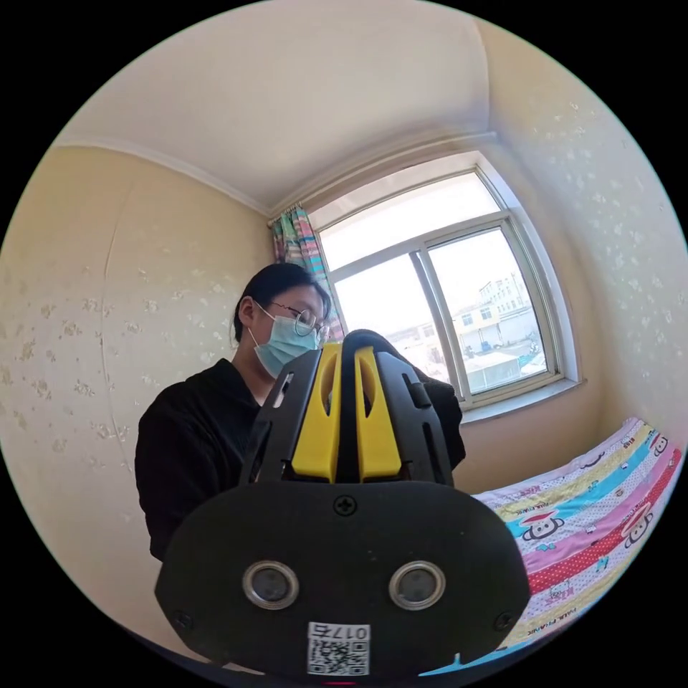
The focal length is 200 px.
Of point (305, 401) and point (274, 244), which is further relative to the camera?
point (274, 244)

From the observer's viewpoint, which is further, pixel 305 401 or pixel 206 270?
pixel 206 270

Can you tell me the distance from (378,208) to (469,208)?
0.822m

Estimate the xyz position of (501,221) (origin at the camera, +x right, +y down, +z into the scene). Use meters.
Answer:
(1.234, -1.015, 1.090)

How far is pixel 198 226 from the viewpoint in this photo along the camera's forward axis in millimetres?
1018

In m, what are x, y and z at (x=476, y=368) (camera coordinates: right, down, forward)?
(0.987, 0.137, 1.305)

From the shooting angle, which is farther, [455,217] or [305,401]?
[455,217]

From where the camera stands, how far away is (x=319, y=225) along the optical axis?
1778mm

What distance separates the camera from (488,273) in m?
1.230

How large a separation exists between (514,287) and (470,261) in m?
0.403

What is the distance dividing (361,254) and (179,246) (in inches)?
56.99

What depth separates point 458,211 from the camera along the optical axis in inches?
49.95

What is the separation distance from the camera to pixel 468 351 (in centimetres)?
132.9

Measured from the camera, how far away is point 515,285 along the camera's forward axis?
3.730ft

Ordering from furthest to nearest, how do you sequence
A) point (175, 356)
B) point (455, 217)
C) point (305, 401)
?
point (455, 217), point (175, 356), point (305, 401)

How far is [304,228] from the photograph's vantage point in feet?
4.956

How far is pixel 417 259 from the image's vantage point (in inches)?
57.12

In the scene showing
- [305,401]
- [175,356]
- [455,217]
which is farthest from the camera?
[455,217]

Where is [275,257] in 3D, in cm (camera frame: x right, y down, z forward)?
(-64.3, -85.1, 165.7)

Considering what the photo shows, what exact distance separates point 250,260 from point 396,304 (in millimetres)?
1244

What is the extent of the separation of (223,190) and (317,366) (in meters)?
2.073

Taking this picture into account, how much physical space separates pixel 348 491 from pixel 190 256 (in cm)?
149.9

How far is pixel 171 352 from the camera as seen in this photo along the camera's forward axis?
81.6 cm
